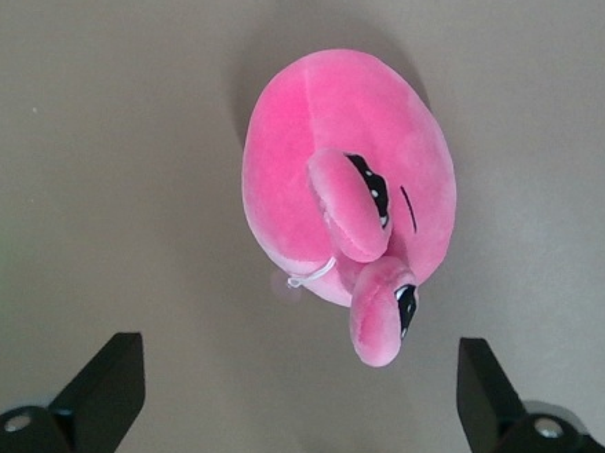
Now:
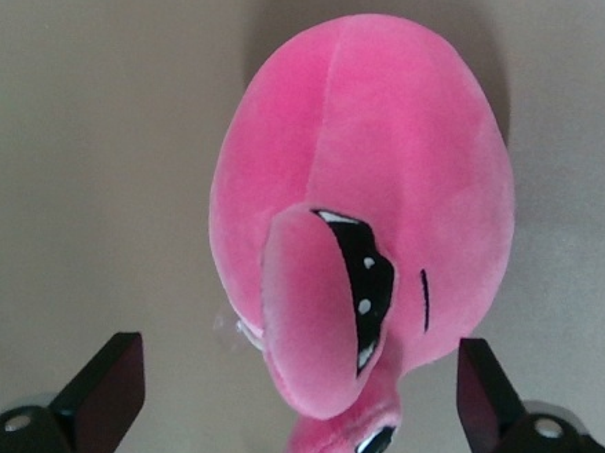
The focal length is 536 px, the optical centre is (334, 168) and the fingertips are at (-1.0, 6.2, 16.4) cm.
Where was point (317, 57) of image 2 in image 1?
[295, 81]
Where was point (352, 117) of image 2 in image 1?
[329, 108]
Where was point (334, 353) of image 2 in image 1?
[367, 209]
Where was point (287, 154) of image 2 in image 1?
[296, 141]
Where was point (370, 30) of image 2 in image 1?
[323, 58]
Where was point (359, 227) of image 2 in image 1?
[357, 157]
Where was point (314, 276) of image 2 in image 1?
[343, 172]
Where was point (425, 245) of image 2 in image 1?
[398, 170]
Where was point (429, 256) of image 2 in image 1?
[402, 177]
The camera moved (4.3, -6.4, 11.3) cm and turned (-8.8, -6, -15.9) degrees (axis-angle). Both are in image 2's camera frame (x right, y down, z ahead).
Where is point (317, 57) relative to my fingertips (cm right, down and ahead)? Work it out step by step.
Same point in image 1: (295, 81)
Lens distortion: small
Corrected for the turn = (295, 81) rotated by (8.8, 6, 15.9) degrees = (388, -5)
Disparity in x = 388 − 317 = 71 px
Pixels from centre = 388 − 334 = 54 px
Depth = (focal length × move right − pixels from centre × move ahead) / disparity = (536 × 4.3 − 54 × 11.3) / 71 = (2304.8 − 610.2) / 71 = 1694.6 / 71 = 23.9 cm
Right of the camera = (x − centre x) × depth / focal length = (317 − 334) × 23.9 / 536 = -0.8 cm
Down from the camera = (y − centre y) × depth / focal length = (57 − 168) × 23.9 / 536 = -4.9 cm
From the fingertips = (right, down, depth) − fingertips = (-0.8, -4.9, 23.9) − (-1.0, 6.2, 16.4) = (0.2, -11.1, 7.5) cm
Between the fingers? no
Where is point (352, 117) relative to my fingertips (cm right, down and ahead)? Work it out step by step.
Same point in image 1: (329, 108)
Lens distortion: small
Corrected for the turn = (329, 108) rotated by (8.8, 6, 15.9) degrees = (414, 32)
Disparity in y = 32 − 117 = -85 px
Pixels from centre = 32 − 168 = -136 px
Depth = (focal length × move down − pixels from centre × move ahead) / disparity = (536 × (-6.4) − (-136) × 11.3) / (-85) = (-3430.4 − (-1536.8)) / (-85) = -1893.6 / (-85) = 22.3 cm
Right of the camera = (x − centre x) × depth / focal length = (352 − 334) × 22.3 / 536 = 0.7 cm
Down from the camera = (y − centre y) × depth / focal length = (117 − 168) × 22.3 / 536 = -2.1 cm
From the fingertips = (right, down, depth) − fingertips = (0.7, -2.1, 22.3) − (-1.0, 6.2, 16.4) = (1.7, -8.3, 5.9) cm
Between the fingers? no
